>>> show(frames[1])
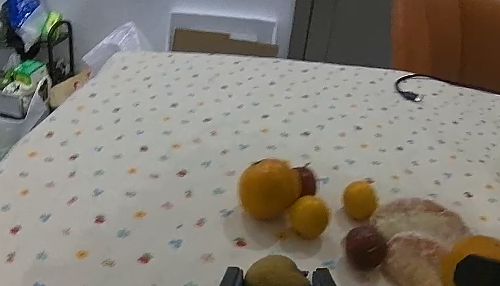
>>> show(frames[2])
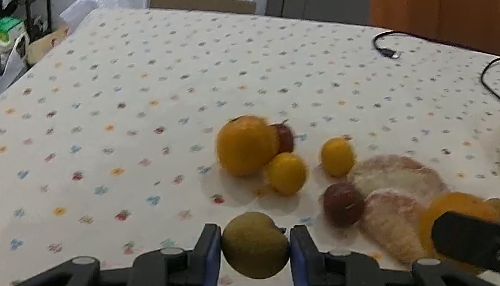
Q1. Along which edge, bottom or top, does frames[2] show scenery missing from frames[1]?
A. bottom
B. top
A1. A

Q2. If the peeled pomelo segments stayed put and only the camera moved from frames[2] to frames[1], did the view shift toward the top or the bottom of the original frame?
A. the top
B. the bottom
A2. A

